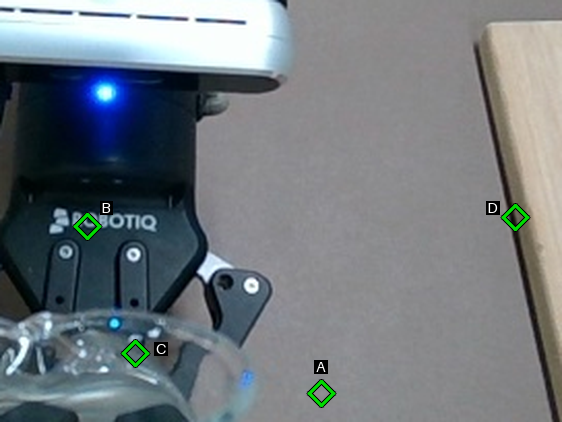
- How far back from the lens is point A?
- 0.371 m
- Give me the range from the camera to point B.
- 0.247 m
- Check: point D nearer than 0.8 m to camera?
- yes
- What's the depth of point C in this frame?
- 0.162 m
